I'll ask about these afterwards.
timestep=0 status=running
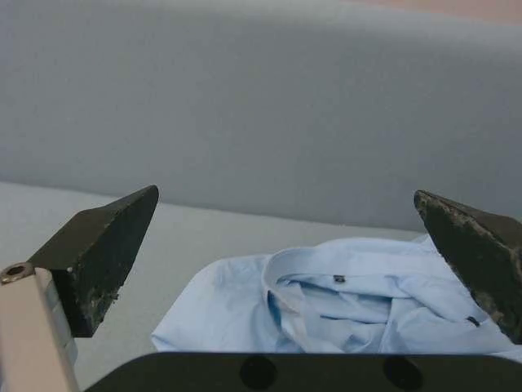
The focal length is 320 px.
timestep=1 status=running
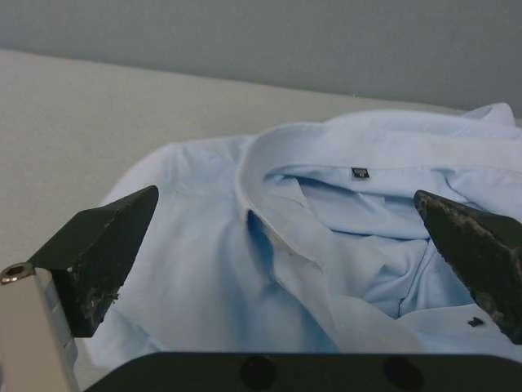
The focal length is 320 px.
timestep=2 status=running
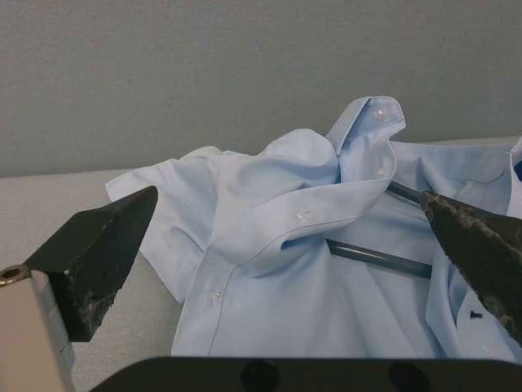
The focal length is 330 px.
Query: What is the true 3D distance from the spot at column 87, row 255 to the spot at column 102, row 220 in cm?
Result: 1.4
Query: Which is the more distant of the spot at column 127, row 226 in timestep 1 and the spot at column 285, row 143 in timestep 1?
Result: spot at column 285, row 143 in timestep 1
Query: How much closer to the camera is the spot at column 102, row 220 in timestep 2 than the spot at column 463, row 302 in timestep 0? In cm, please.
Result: 26.9
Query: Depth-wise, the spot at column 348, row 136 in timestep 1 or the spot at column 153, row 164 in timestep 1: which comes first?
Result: spot at column 153, row 164 in timestep 1
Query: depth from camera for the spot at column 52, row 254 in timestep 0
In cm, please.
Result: 8.0
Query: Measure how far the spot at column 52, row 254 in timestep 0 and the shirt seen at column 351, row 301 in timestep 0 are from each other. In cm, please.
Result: 38.6
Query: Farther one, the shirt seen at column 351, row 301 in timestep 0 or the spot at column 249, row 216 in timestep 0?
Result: spot at column 249, row 216 in timestep 0
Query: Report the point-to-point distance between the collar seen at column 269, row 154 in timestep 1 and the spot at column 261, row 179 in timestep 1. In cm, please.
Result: 2.1
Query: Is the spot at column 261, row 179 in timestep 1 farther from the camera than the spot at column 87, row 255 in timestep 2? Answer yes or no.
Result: yes
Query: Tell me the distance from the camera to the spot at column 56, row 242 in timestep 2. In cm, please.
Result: 8.2
